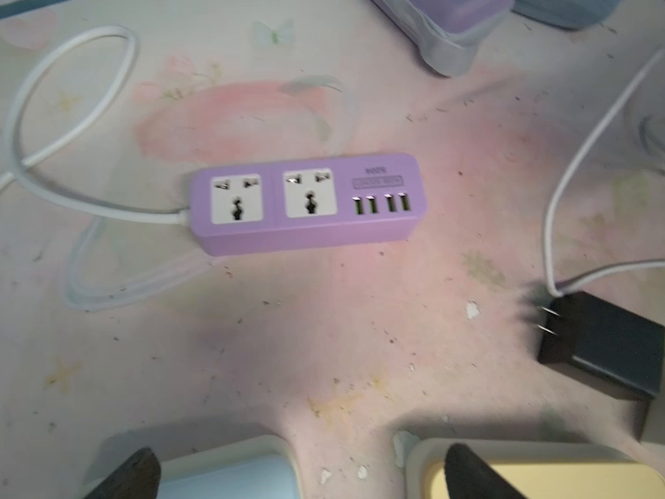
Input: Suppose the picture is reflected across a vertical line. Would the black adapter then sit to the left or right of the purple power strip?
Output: Left.
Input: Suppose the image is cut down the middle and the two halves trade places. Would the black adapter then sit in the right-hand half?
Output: No.
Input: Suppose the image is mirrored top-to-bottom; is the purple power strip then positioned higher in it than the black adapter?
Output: No.
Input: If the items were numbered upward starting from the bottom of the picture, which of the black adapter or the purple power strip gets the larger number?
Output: The purple power strip.
